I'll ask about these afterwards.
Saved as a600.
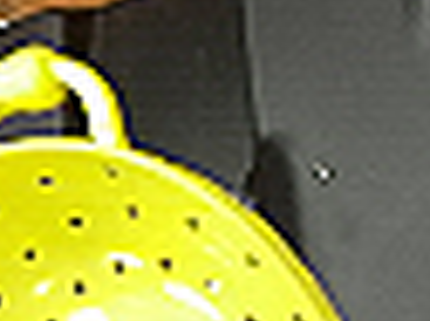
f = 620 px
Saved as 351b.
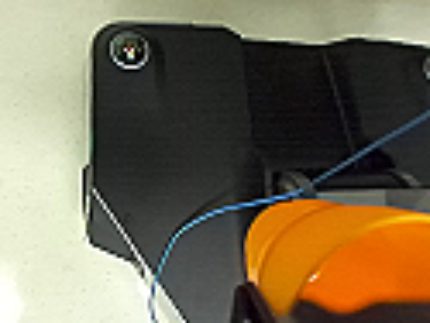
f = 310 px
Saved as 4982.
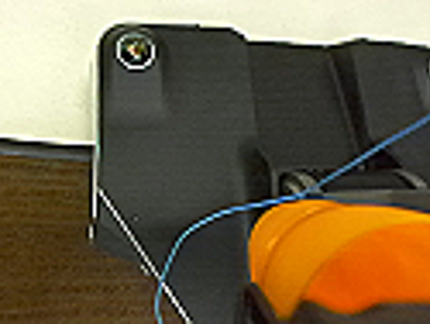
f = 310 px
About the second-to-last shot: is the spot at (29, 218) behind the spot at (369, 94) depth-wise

Yes

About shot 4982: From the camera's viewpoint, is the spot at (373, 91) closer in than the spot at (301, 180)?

No

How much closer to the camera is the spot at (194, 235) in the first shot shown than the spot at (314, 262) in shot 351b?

27 millimeters

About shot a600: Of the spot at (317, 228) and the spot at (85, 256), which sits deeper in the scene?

The spot at (317, 228)

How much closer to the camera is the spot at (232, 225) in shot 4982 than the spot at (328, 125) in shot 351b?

142 millimeters

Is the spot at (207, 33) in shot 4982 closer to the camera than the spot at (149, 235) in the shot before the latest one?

No

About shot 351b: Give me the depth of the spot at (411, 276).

205 millimeters

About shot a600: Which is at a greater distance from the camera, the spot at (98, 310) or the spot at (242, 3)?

The spot at (242, 3)

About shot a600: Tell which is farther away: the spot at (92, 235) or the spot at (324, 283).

The spot at (324, 283)

